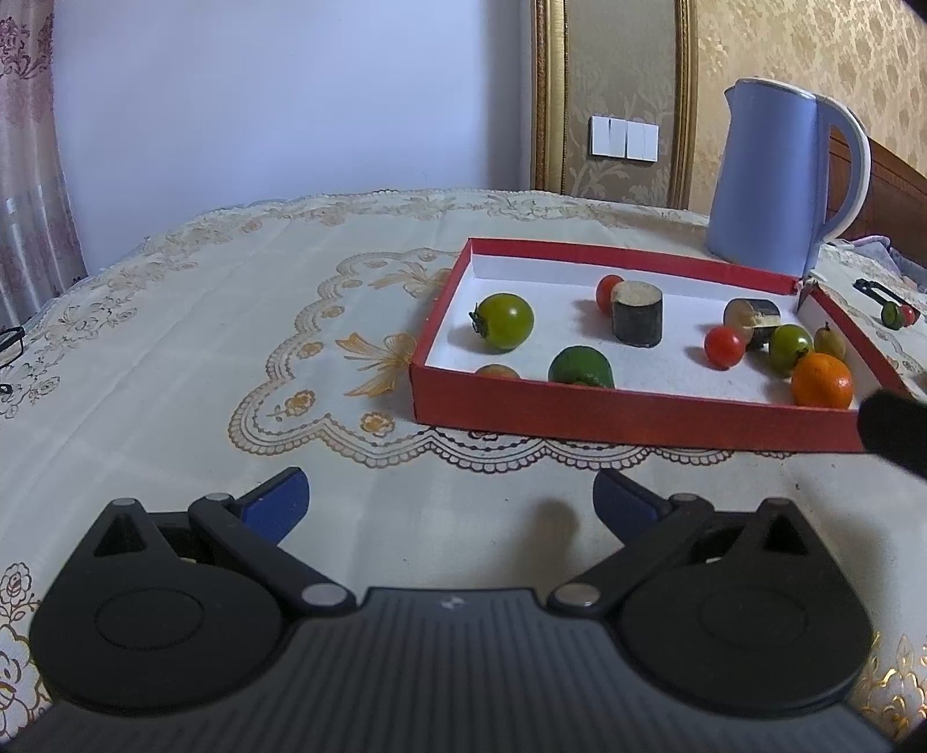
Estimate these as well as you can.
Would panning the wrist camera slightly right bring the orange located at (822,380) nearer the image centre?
yes
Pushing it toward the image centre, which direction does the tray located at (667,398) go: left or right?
left
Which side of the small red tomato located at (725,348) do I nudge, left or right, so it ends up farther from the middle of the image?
left
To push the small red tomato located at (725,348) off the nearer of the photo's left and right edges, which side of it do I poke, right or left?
left
